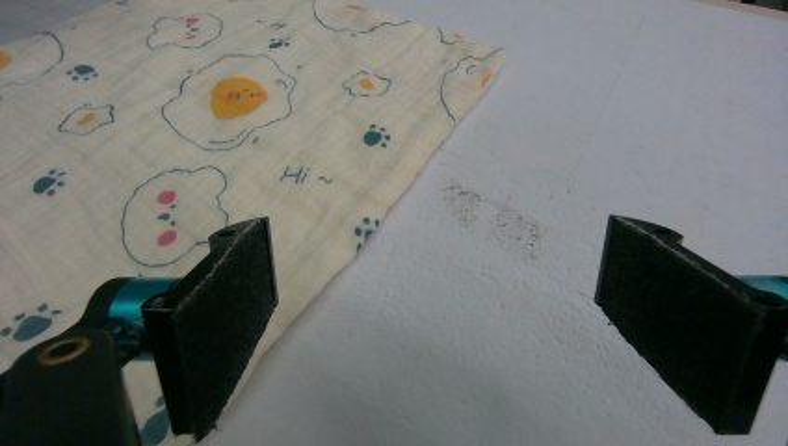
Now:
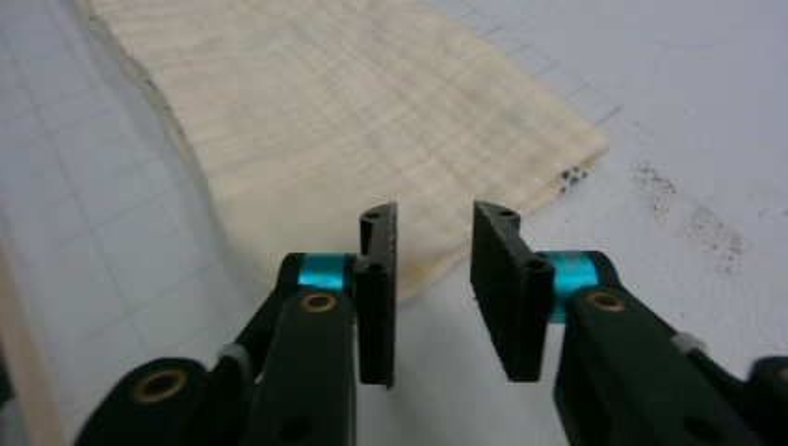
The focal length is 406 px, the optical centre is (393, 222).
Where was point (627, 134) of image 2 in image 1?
[432, 160]
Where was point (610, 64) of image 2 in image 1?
[409, 101]
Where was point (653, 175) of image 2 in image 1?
[459, 190]
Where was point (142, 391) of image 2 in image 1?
on the gripper
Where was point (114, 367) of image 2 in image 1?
out of view
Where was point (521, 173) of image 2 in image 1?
[341, 224]
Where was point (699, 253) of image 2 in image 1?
[507, 248]
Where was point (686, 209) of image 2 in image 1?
[491, 212]
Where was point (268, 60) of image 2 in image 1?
[75, 179]
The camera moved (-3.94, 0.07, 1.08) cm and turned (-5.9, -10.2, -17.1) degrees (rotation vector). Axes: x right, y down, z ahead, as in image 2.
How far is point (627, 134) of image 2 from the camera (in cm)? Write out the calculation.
Match in image 1: (432, 160)
Lens distortion: small
Corrected for the turn = (432, 160) rotated by (5.9, 10.2, 17.1) degrees = (532, 140)
Shift in x = 532 - 627 = -95 px
Pixels from centre = 532 - 393 = 139 px
Depth = (focal length × move right - pixels from centre × move ahead) / shift = (406 × (-3.94) - 139 × 1.08) / (-95) = (-1599.64 - 150.12) / (-95) = -1749.76 / (-95) = 18.4 cm
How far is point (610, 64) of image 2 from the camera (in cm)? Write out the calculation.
Match in image 1: (409, 101)
Lens distortion: small
Corrected for the turn = (409, 101) rotated by (5.9, 10.2, 17.1) degrees = (528, 72)
Shift in x = 528 - 610 = -82 px
Pixels from centre = 528 - 393 = 135 px
Depth = (focal length × move right - pixels from centre × move ahead) / shift = (406 × (-3.94) - 135 × 1.08) / (-82) = (-1599.64 - 145.8) / (-82) = -1745.44 / (-82) = 21.3 cm
